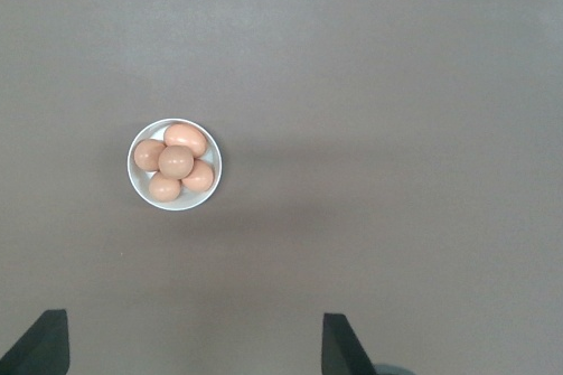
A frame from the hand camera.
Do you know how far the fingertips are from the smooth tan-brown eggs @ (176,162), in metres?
0.373 metres
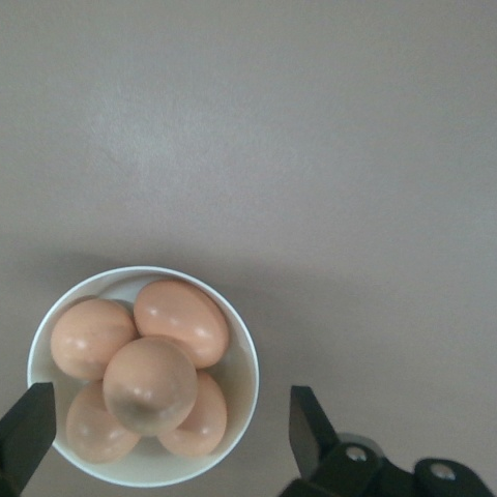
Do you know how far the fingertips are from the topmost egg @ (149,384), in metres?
0.016 metres
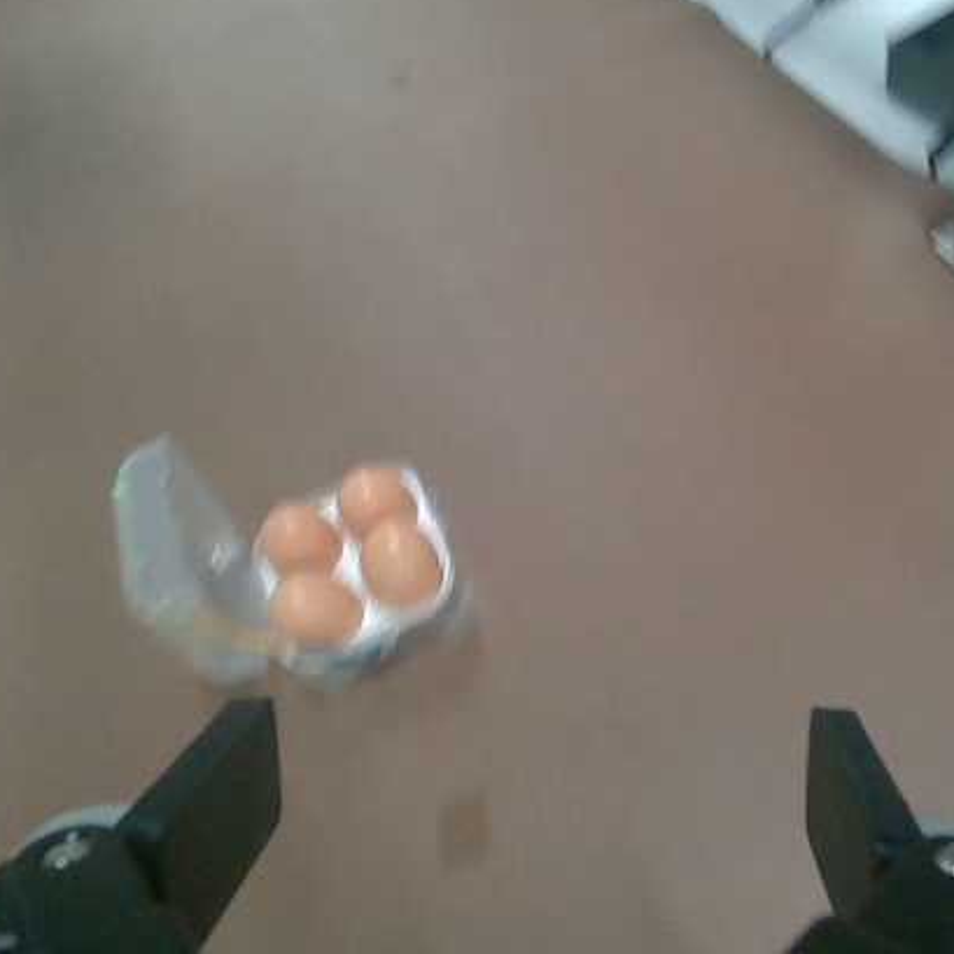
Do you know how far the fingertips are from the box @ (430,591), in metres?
0.315 metres
